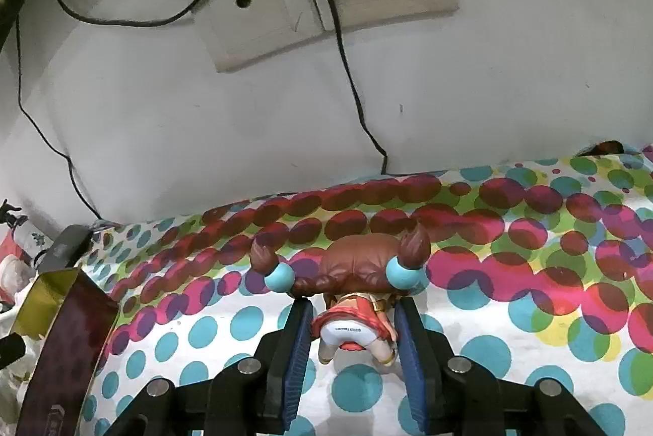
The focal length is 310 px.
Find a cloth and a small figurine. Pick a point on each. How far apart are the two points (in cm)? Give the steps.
Cloth: pixel (604, 275), depth ≈ 12.4 cm
Small figurine: pixel (364, 272), depth ≈ 10.4 cm
Offset across the image ≈ 13.1 cm
Depth offset = 12.4 - 10.4 = 2.0 cm
Straight-line distance = √(offset across the image² + depth offset²) = √(13.1² + 2.0²) = 13.3 cm
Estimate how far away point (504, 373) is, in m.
0.113
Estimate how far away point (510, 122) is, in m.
0.194
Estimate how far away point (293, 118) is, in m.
0.215
